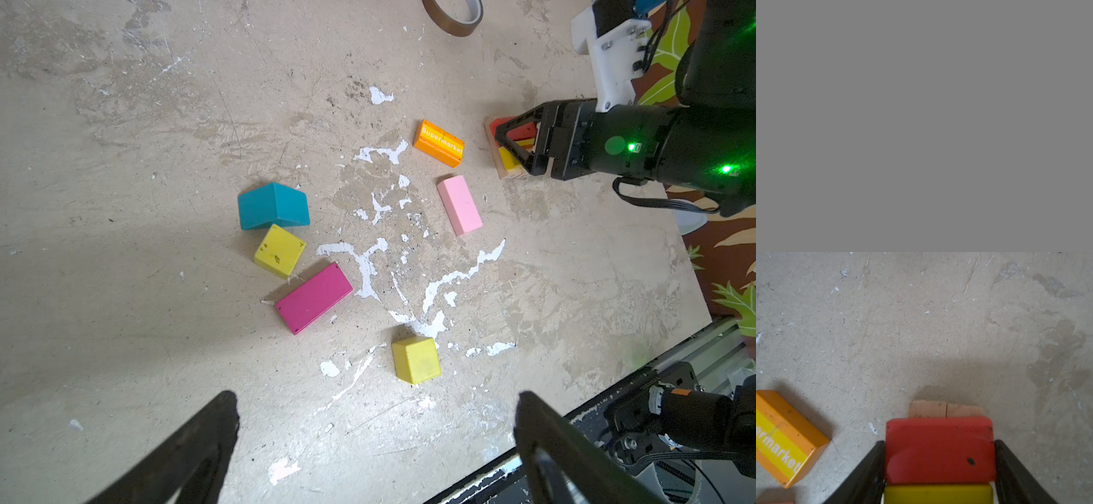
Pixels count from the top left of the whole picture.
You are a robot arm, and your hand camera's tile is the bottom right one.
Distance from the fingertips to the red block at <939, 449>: 0.6 centimeters.
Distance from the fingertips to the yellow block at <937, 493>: 1.8 centimeters.
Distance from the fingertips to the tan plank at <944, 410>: 2.3 centimeters.
